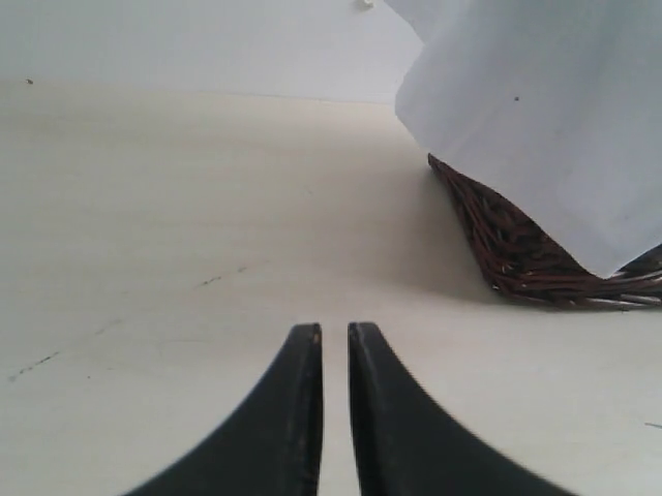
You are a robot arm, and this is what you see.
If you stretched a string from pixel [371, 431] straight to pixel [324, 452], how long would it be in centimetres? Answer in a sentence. Measured point to point, pixel [371, 431] and pixel [324, 452] are 20 centimeters apart.
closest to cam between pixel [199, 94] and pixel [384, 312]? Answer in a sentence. Between pixel [199, 94] and pixel [384, 312], the one that comes first in depth is pixel [384, 312].
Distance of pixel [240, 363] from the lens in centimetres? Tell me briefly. The depth at pixel [240, 363] is 31 centimeters.
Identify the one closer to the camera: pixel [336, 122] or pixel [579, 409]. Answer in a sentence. Between pixel [336, 122] and pixel [579, 409], the lens is nearest to pixel [579, 409].
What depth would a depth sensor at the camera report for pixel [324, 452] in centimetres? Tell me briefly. Looking through the camera, pixel [324, 452] is about 26 centimeters away.
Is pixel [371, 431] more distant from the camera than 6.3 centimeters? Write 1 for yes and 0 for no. 1
